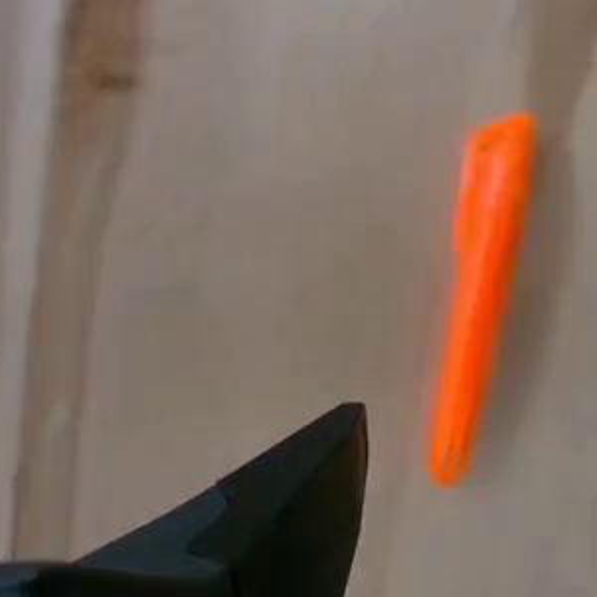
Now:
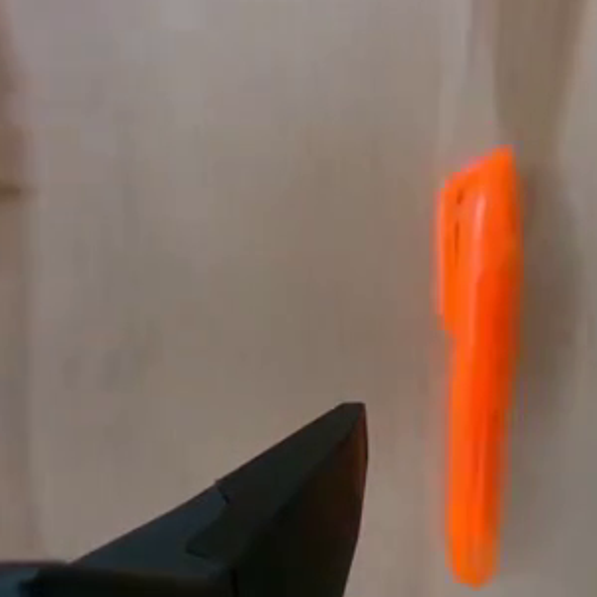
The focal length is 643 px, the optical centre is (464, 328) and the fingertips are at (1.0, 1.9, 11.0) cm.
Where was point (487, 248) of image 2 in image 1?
[499, 207]
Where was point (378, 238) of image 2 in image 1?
[412, 171]
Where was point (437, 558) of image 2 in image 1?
[420, 459]
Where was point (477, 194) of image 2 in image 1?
[499, 152]
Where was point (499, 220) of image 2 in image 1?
[513, 183]
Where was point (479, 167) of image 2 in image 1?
[504, 125]
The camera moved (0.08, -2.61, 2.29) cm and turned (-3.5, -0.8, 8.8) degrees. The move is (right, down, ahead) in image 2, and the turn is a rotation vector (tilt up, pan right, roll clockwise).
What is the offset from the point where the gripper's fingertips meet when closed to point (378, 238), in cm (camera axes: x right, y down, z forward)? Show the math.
Same point in image 1: (412, 171)
Lens distortion: small
Without the rotation = (412, 171) rotated by (3.5, 0.8, -8.8) degrees = (393, 138)
Disparity in y = 138 - 238 = -100 px
Pixels from centre = 138 - 328 = -190 px
Depth = (focal length · move down - pixels from centre · move ahead) / disparity = (643 · (-2.61) - (-190) · 2.29) / (-100) = (-1678.23 - (-435.1)) / (-100) = -1243.13 / (-100) = 12.4 cm
Right of the camera = (x - centre x) · depth / focal length = (378 - 464) · 12.4 / 643 = -1.7 cm
Down from the camera = (y - centre y) · depth / focal length = (238 - 328) · 12.4 / 643 = -1.7 cm
Offset = (right, down, depth) - fingertips = (-1.7, -1.7, 12.4) - (1.0, 1.9, 11.0) = (-2.7, -3.6, 1.4) cm
Between the fingers? no
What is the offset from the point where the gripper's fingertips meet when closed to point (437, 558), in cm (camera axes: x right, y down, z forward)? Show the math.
Same point in image 1: (420, 459)
Lens distortion: small
Without the rotation = (420, 459) rotated by (3.5, 0.8, -8.8) degrees = (447, 423)
Disparity in y = 423 - 558 = -135 px
Pixels from centre = 423 - 328 = 95 px
Depth = (focal length · move down - pixels from centre · move ahead) / disparity = (643 · (-2.61) - 95 · 2.29) / (-135) = (-1678.23 - 217.55) / (-135) = -1895.78 / (-135) = 14.0 cm
Right of the camera = (x - centre x) · depth / focal length = (437 - 464) · 14.0 / 643 = -0.6 cm
Down from the camera = (y - centre y) · depth / focal length = (558 - 328) · 14.0 / 643 = 5.0 cm
Offset = (right, down, depth) - fingertips = (-0.6, 5.0, 14.0) - (1.0, 1.9, 11.0) = (-1.6, 3.1, 3.0) cm
Between the fingers? no
